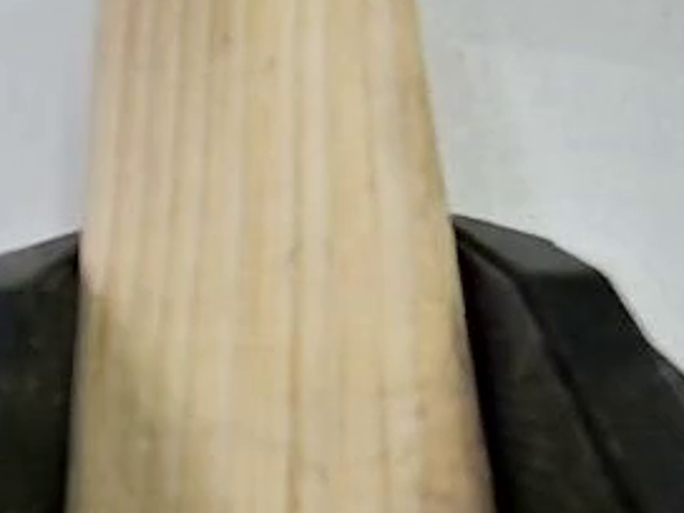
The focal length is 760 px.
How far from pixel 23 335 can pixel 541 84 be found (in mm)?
88

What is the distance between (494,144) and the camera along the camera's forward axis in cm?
11.8

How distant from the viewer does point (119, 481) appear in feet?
0.237

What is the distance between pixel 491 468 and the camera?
0.078 meters

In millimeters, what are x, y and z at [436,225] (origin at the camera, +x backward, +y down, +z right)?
(-83, -3, 10)

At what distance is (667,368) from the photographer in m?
0.067

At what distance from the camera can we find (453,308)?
8.1 cm

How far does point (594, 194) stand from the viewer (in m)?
0.116

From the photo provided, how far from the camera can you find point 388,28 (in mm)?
92

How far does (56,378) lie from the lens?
0.072 m

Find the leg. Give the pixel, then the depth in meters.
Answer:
(257, 149), 0.085 meters

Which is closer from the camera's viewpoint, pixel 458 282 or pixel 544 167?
pixel 458 282

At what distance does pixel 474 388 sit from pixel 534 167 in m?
0.049

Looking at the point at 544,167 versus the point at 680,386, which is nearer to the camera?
the point at 680,386

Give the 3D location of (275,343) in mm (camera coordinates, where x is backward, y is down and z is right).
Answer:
(-77, 9, -7)

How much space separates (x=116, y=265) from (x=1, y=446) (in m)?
0.025
